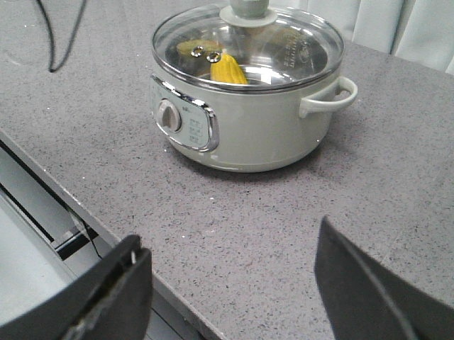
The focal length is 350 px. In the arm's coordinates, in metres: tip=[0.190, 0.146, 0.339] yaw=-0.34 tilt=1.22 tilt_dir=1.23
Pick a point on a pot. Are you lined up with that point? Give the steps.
Pot: at (254, 118)
Spot straight below the gripper: below the picture
Offset right in the picture ≈ 0.028 m
Offset up in the picture ≈ 0.248 m
Picture right, in the arm's axes = (cos(yaw), sin(yaw)) = (cos(-0.34), sin(-0.34)) = (0.943, -0.333)
Picture up, in the arm's axes = (-sin(yaw), cos(yaw)) = (0.333, 0.943)
Move = offset right · picture right + offset up · picture up = 0.028 · (0.943, -0.333) + 0.248 · (0.333, 0.943) = (0.109, 0.225) m
Target = tip + move = (0.190, 0.146) + (0.109, 0.225) = (0.299, 0.371) m
Distance to move = √(0.109² + 0.225²) = 0.250 m
Lined up (within 0.02 m)? 0.250 ≥ 0.02, so no
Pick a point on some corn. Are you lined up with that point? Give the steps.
Corn: at (225, 71)
Spot straight below the gripper: below the picture
Offset right in the picture ≈ -0.002 m
Offset up in the picture ≈ 0.368 m
Picture right, in the arm's axes = (cos(yaw), sin(yaw)) = (cos(-0.34), sin(-0.34)) = (0.943, -0.333)
Picture up, in the arm's axes = (-sin(yaw), cos(yaw)) = (0.333, 0.943)
Move = offset right · picture right + offset up · picture up = -0.002 · (0.943, -0.333) + 0.368 · (0.333, 0.943) = (0.121, 0.348) m
Target = tip + move = (0.190, 0.146) + (0.121, 0.348) = (0.311, 0.494) m
Distance to move = √(0.121² + 0.348²) = 0.368 m
Lined up (within 0.02 m)? 0.368 ≥ 0.02, so no
